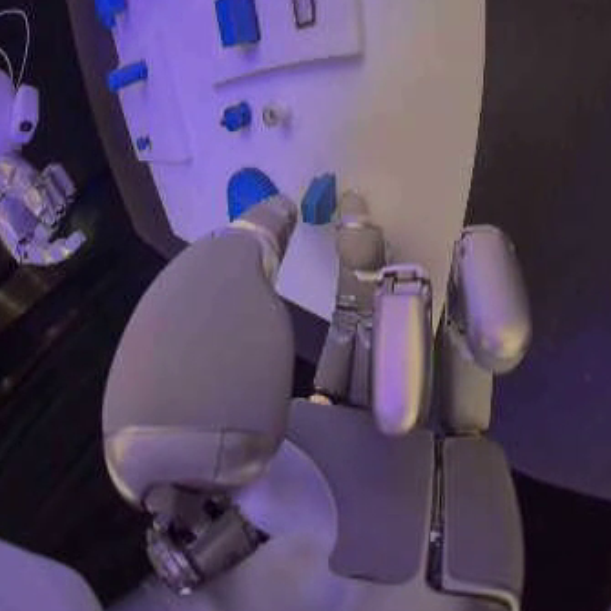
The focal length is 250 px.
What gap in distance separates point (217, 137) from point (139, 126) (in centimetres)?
14.8

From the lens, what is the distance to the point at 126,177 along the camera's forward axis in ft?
1.282

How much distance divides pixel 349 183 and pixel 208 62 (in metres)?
0.124

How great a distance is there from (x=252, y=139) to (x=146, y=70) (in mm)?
137

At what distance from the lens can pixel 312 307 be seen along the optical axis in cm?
22.3

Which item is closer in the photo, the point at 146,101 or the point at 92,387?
the point at 146,101

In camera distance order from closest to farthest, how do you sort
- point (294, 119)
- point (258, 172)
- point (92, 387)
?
point (294, 119) < point (258, 172) < point (92, 387)

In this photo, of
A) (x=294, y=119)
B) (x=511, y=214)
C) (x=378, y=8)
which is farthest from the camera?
(x=294, y=119)

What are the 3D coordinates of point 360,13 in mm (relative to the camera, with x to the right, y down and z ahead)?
(24, -98, 72)

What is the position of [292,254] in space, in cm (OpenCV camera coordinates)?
(-1.0, -3.3, 19.8)

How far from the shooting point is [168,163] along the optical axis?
0.801 feet

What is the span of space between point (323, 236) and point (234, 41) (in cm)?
11.2

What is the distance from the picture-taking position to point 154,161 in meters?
0.244

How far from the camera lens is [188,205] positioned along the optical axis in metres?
0.271

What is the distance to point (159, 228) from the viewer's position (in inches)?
15.73

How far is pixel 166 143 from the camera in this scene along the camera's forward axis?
206 millimetres

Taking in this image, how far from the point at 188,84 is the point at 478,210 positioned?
0.219 m

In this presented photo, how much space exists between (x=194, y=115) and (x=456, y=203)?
0.207 meters

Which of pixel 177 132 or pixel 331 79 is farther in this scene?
pixel 177 132

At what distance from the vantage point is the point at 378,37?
7.6cm

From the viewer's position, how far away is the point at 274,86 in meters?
0.119

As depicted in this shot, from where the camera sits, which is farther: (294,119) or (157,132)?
(157,132)

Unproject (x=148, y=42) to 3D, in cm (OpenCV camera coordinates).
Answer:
(-14.9, -18.9, 14.4)
